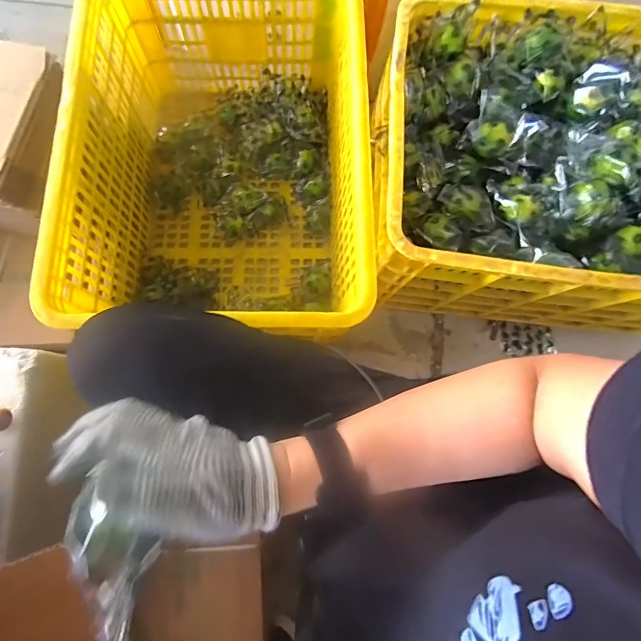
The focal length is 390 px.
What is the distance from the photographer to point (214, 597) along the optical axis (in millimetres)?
545

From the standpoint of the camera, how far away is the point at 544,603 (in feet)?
0.62

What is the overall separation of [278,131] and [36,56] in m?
0.41

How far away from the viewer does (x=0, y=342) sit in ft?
1.92

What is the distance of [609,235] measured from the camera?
550 mm

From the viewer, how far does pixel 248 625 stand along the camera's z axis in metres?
0.54

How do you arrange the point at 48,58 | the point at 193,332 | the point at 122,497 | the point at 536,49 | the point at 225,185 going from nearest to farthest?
the point at 122,497 → the point at 193,332 → the point at 48,58 → the point at 536,49 → the point at 225,185

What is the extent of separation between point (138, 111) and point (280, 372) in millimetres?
629

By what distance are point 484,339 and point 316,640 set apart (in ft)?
1.96

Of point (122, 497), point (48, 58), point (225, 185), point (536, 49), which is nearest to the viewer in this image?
point (122, 497)

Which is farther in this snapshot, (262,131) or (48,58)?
(262,131)

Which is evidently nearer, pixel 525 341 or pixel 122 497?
pixel 122 497

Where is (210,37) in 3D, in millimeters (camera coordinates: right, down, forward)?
(-205, -525, 683)

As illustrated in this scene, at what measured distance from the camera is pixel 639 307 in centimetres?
59.8

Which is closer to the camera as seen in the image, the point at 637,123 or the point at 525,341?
the point at 637,123

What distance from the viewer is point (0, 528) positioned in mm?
395

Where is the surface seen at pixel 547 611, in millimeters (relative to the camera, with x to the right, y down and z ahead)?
(98, 126, 185)

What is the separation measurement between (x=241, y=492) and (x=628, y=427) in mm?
190

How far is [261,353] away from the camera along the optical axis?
392 mm

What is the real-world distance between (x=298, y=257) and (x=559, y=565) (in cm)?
65.4

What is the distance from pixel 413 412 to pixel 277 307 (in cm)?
44.9

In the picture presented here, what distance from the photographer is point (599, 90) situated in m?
0.56

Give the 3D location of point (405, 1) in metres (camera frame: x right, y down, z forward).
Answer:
(0.122, -0.467, 0.558)
